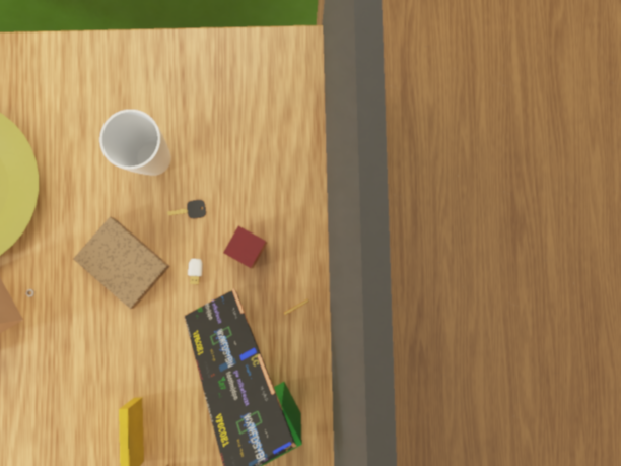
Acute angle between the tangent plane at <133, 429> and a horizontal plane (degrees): 89°
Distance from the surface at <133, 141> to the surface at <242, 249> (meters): 0.21m
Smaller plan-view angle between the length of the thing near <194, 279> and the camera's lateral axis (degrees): 87°
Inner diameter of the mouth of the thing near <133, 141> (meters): 0.07m
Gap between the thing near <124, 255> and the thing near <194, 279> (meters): 0.03m
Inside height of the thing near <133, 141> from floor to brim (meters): 0.11m
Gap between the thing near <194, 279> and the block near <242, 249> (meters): 0.04m
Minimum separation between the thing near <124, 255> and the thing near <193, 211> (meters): 0.05m
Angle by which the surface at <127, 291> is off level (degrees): 0°
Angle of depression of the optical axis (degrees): 85°
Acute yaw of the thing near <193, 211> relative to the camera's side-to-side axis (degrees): 8°
